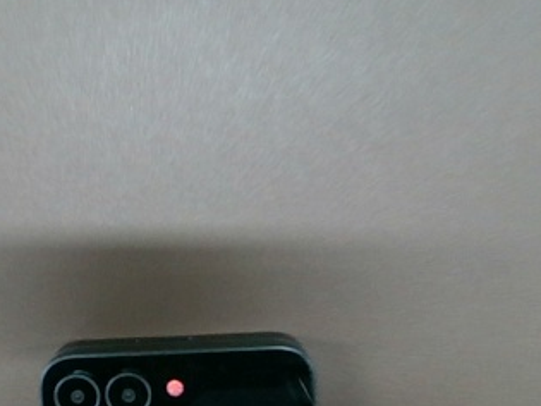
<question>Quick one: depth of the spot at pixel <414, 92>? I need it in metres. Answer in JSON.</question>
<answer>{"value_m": 0.18}</answer>
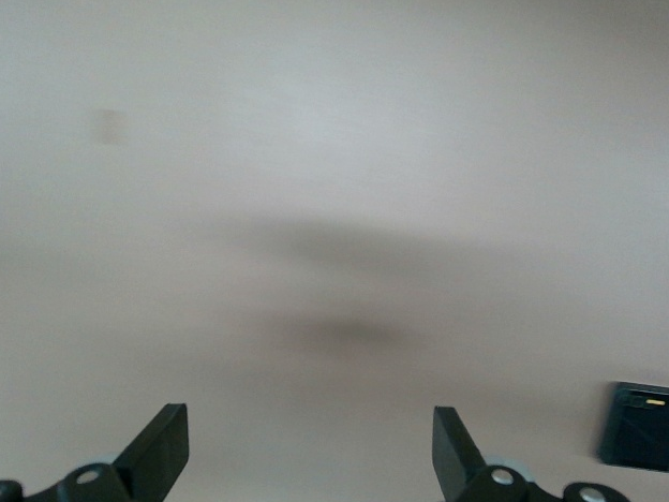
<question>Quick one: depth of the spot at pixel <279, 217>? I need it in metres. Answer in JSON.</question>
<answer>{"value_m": 0.38}</answer>
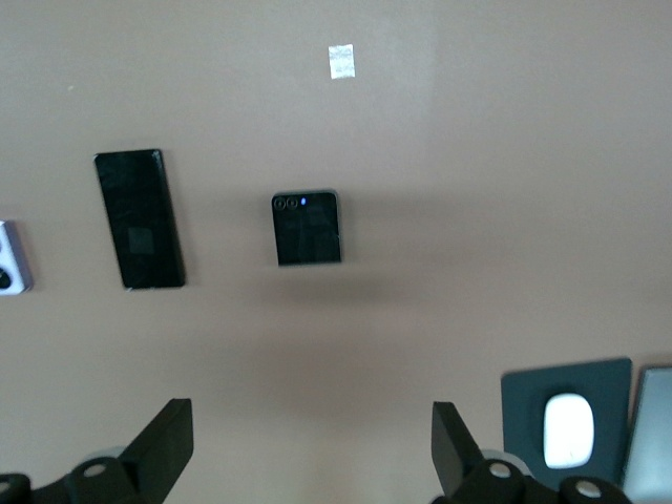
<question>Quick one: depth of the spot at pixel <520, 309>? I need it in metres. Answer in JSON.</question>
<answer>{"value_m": 0.48}</answer>
